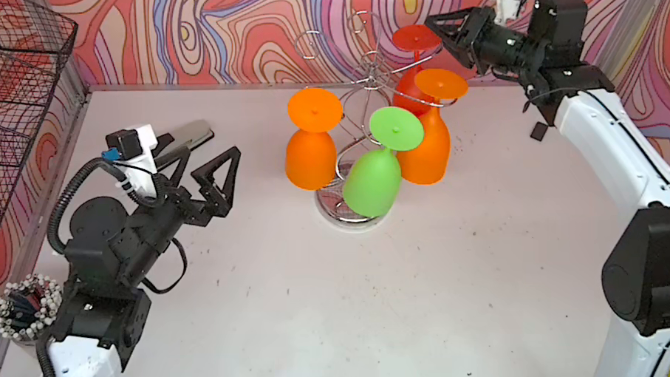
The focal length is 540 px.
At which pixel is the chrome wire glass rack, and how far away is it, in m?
(356, 38), 1.199 m
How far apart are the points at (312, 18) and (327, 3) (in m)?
0.049
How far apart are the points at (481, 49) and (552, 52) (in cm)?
10.7
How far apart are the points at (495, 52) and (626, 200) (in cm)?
28.6
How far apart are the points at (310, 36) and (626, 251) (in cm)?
80.5
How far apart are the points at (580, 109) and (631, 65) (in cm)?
66.8
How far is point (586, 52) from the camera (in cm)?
123.9
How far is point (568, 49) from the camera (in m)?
0.694
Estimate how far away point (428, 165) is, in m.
0.845
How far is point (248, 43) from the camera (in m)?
1.202
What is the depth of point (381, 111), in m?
0.755
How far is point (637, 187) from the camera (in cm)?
54.1
